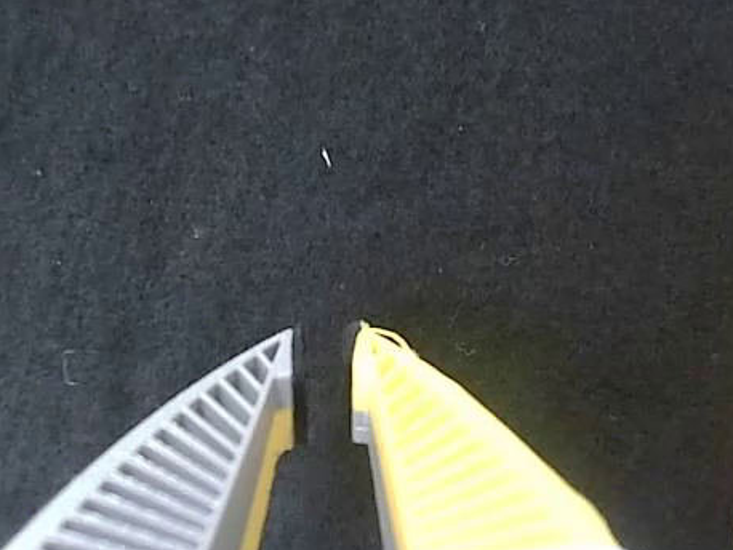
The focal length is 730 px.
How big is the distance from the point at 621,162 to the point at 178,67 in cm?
10.1

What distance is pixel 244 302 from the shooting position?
157mm

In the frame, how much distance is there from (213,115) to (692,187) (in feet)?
0.351

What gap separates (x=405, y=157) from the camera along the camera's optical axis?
0.161 meters

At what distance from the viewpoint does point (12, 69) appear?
160 millimetres

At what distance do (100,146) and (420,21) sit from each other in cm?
7.7

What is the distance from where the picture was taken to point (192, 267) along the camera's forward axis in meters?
0.158

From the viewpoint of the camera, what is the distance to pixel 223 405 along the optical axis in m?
0.115

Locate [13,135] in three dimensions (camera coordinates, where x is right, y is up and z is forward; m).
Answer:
(-0.079, 0.031, 0.159)

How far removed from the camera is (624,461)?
15.9 cm

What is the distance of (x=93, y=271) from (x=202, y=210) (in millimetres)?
27

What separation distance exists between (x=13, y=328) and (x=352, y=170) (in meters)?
0.081

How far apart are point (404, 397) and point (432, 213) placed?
0.180 ft

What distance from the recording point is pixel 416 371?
123mm

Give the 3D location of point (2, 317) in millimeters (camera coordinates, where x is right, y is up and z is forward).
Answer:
(-79, -9, 156)

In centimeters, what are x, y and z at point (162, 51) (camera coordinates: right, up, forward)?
(-4.6, 5.0, 16.1)

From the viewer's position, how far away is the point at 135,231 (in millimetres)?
158

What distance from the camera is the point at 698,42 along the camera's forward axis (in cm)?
16.5
